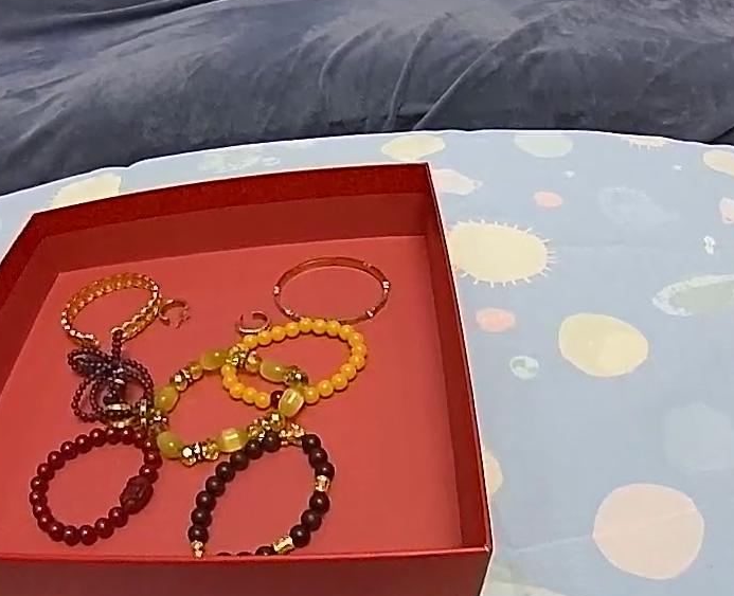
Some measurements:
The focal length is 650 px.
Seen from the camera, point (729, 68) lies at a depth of 87.6 centimetres.
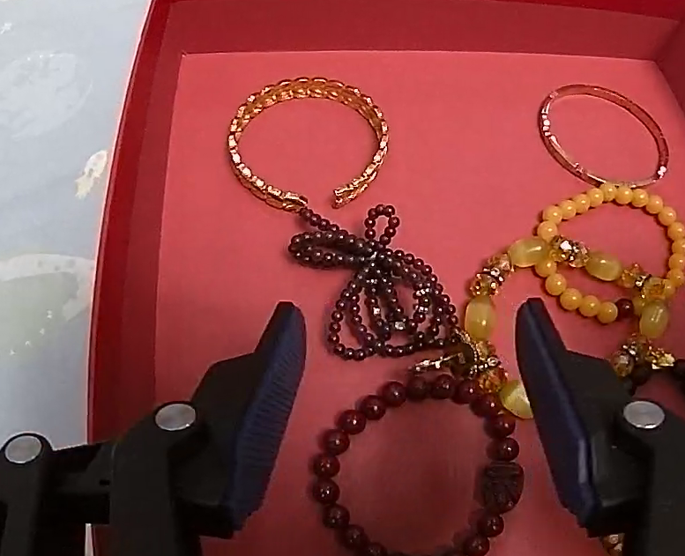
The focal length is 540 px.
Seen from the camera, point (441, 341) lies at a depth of 16.7 centimetres.
